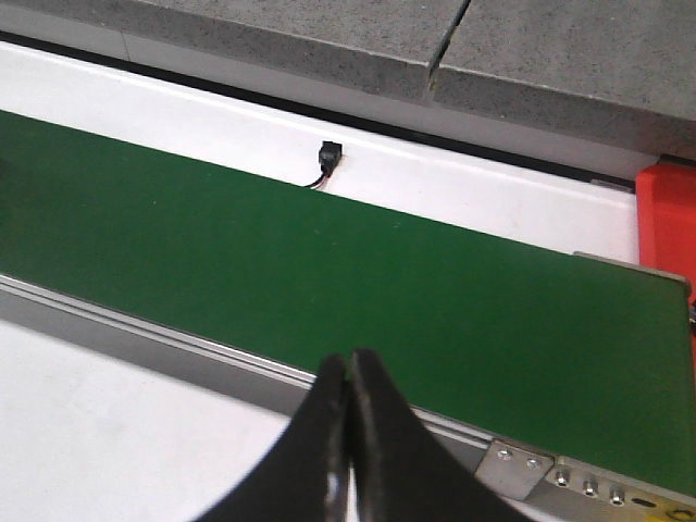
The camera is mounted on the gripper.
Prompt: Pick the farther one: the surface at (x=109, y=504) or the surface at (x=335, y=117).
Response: the surface at (x=335, y=117)

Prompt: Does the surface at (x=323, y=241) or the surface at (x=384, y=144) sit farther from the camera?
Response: the surface at (x=384, y=144)

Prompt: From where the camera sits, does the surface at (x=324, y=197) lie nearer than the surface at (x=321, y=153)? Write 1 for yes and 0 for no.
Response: 1

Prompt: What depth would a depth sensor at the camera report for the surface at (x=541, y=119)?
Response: 49.0 cm

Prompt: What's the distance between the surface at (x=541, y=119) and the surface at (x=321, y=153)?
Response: 20.8 cm

